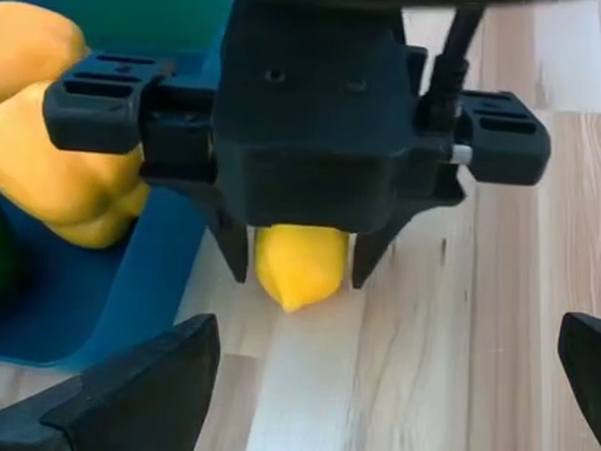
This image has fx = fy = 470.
Q1. To set a cup down right next to the orange-yellow pepper at [9, 45], which side of the image should it go on, right or left?
A1. left

Q2. If the camera wanted to lean toward the orange-yellow pepper at [9, 45], which way would it lean, right or left?
A2. left

